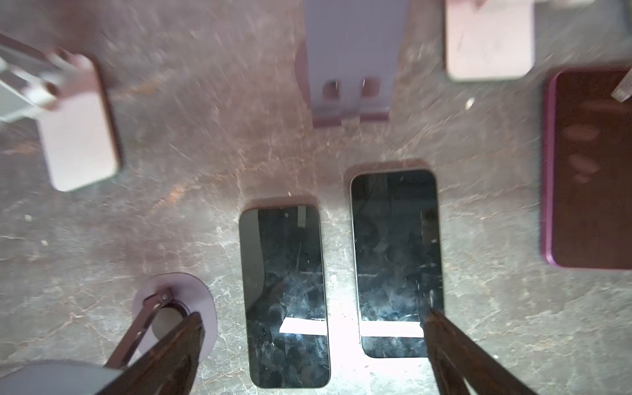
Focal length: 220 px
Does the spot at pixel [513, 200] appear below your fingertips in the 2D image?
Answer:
no
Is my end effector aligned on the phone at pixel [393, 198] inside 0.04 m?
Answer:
no
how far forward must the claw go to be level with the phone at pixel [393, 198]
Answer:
0.101 m
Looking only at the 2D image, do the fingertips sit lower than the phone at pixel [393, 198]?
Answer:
yes
